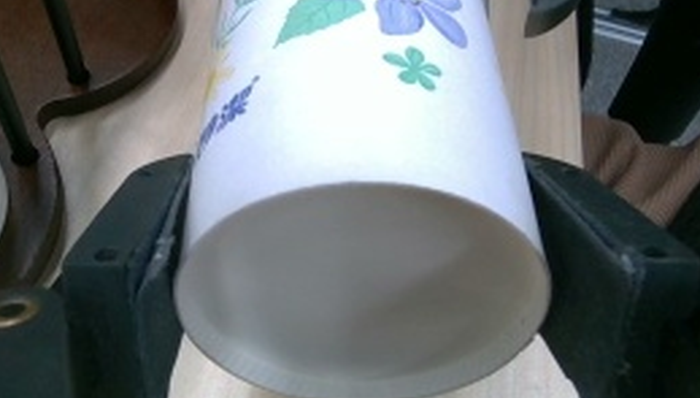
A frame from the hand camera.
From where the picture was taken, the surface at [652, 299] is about 65 mm away.
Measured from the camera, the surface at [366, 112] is 68 mm away.
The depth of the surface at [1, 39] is 208 mm.
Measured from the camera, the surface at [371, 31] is 77 mm away.
